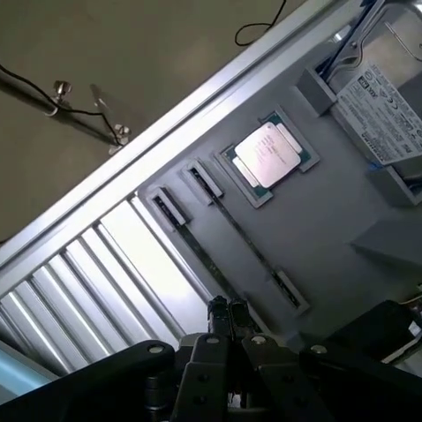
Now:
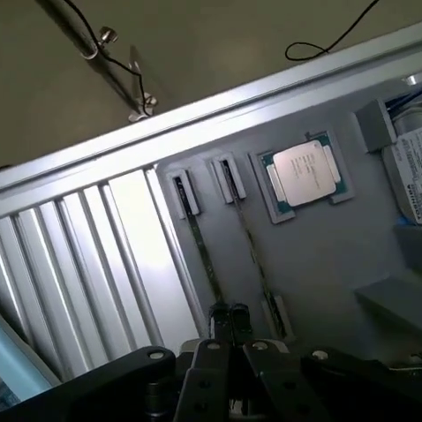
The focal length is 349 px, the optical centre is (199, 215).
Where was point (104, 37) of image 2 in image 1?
[59, 91]
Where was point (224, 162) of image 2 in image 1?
[192, 169]
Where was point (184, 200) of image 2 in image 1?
[169, 215]
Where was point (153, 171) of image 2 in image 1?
[136, 198]
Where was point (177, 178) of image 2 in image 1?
[157, 198]
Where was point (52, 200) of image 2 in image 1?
[57, 253]
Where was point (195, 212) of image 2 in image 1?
[182, 222]
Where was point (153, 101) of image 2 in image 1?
[125, 130]
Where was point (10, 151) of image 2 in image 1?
[14, 219]
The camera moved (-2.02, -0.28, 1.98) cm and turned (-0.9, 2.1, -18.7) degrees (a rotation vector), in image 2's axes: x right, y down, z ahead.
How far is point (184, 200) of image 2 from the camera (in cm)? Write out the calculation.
Match in image 1: (169, 215)
Lens distortion: small
Without the rotation = (169, 215) rotated by (0.9, -2.1, 18.7) degrees = (159, 198)
Disparity in x = 159 − 184 = -25 px
Pixels from centre = 159 − 199 = -40 px
Depth = (focal length × move right − pixels from centre × move ahead) ÷ disparity = (349 × (-2.02) − (-40) × 1.98) ÷ (-25) = (-704.98 − (-79.2)) ÷ (-25) = -625.78 ÷ (-25) = 25.0 cm
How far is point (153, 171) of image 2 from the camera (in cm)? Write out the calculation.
Match in image 1: (136, 198)
Lens distortion: small
Without the rotation = (136, 198) rotated by (0.9, -2.1, 18.7) degrees = (133, 171)
Disparity in x = 133 − 153 = -20 px
Pixels from centre = 133 − 199 = -66 px
Depth = (focal length × move right − pixels from centre × move ahead) ÷ disparity = (349 × (-2.02) − (-66) × 1.98) ÷ (-20) = (-704.98 − (-130.68)) ÷ (-20) = -574.3 ÷ (-20) = 28.7 cm
